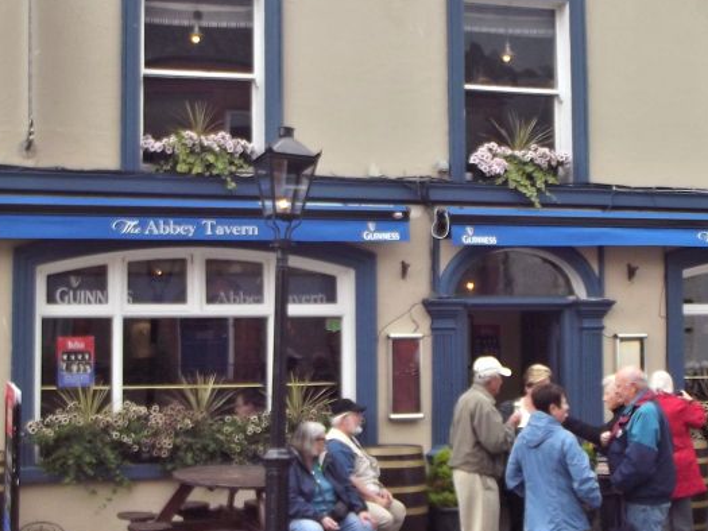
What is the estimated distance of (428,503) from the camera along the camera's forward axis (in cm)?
1205

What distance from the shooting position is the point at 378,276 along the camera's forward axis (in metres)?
12.9

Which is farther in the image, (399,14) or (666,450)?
(399,14)

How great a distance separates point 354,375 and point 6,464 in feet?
13.1

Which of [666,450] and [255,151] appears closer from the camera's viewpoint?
[666,450]

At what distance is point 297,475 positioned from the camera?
1031cm

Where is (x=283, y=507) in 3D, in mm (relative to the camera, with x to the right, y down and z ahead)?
(-451, 1569, 9386)

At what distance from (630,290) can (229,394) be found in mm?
3951

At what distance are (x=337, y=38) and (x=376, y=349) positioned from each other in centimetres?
284

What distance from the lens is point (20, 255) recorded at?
39.4 ft

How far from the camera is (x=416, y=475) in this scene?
11793 mm

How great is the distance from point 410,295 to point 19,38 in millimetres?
4019

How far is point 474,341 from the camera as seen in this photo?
13.8m

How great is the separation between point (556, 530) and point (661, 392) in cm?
266

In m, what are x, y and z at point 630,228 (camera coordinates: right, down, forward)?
(2.55, -0.34, 13.12)

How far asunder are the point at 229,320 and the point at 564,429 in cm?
428

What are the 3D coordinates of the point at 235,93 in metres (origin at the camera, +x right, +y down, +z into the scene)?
(-1.06, -1.54, 12.95)

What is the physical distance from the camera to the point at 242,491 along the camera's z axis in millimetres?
11953

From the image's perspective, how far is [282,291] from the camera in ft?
31.5

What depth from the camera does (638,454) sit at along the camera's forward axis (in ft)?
28.6

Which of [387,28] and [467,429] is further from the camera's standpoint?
[387,28]
